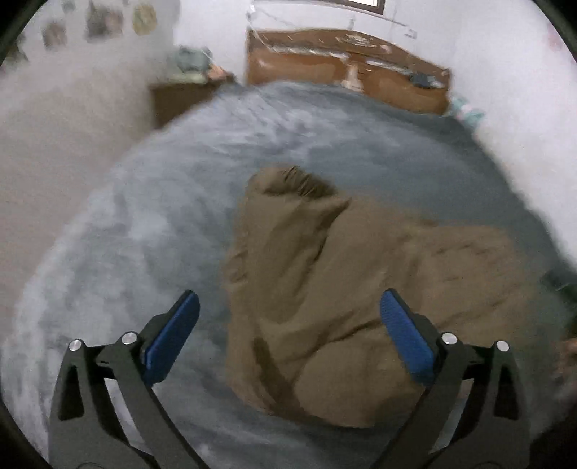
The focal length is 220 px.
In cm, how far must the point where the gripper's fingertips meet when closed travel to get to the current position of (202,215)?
33.7

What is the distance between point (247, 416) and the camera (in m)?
0.193

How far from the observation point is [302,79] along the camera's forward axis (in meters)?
1.552

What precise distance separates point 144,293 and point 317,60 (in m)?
1.993

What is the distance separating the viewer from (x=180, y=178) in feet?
1.616

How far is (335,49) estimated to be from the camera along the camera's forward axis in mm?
1355

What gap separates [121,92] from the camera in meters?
0.952

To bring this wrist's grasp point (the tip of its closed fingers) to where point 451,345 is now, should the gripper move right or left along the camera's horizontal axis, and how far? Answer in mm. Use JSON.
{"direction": "right", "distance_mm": 61}

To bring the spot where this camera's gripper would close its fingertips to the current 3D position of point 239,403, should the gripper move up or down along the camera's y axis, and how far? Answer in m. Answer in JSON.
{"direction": "down", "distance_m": 0.168}

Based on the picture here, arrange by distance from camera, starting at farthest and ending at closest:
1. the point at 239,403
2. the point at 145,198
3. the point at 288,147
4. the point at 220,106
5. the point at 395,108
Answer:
the point at 395,108, the point at 220,106, the point at 288,147, the point at 145,198, the point at 239,403

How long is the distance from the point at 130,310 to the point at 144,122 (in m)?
1.690

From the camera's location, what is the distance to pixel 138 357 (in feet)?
0.190

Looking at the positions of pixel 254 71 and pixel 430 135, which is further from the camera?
pixel 254 71

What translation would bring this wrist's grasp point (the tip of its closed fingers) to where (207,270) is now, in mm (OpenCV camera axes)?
(-127, 24, 202)

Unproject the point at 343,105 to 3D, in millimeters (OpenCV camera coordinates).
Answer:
(344, -791, 1193)

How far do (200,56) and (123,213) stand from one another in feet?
6.239

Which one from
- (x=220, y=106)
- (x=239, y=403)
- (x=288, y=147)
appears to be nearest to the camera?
(x=239, y=403)

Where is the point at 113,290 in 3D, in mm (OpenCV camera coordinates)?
(-283, 93, 269)

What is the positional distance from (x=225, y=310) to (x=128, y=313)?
0.502 feet

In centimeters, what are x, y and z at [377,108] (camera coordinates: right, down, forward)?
(61.6, -86.0, 126.7)

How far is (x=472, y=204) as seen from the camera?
0.698 metres

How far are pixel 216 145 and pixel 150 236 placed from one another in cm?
41.1

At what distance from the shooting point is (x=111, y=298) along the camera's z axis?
0.259 meters

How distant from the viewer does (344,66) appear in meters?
1.425

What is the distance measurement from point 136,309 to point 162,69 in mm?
1905

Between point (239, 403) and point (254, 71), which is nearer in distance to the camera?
point (239, 403)
